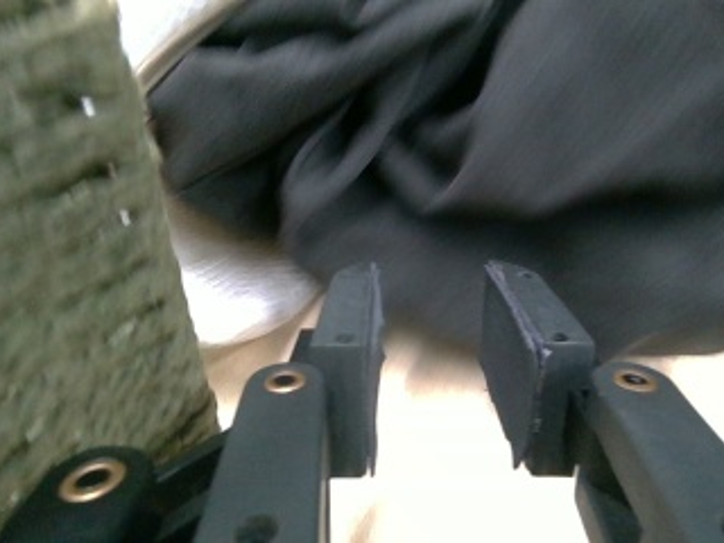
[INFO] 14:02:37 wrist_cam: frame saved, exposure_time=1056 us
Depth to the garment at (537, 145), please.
Approximately 165 millimetres.
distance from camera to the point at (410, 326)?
Approximately 179 millimetres.
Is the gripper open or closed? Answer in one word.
Open
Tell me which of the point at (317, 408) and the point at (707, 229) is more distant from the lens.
The point at (707, 229).
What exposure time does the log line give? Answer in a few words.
1056 us
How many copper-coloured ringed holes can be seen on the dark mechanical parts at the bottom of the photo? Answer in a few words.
Three ringed holes
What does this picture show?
A dark gripper is held above a pale surface, with crumpled dark grey fabric beyond it and a rough green textured object on the left.
